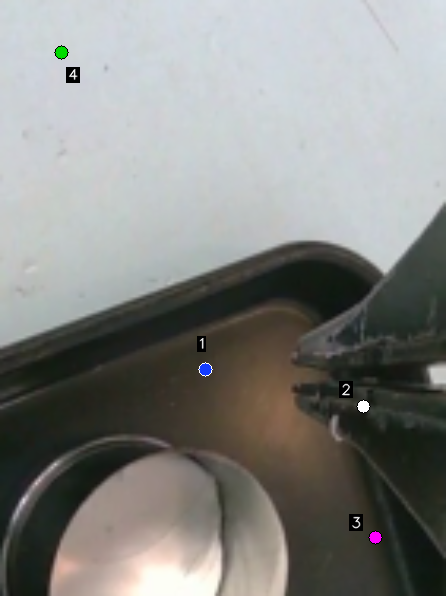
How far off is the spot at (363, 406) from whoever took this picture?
10.6cm
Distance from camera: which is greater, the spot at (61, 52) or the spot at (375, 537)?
the spot at (375, 537)
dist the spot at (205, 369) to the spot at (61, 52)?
10.1cm
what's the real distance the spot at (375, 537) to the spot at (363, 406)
17.9cm
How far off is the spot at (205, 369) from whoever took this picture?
24.3cm
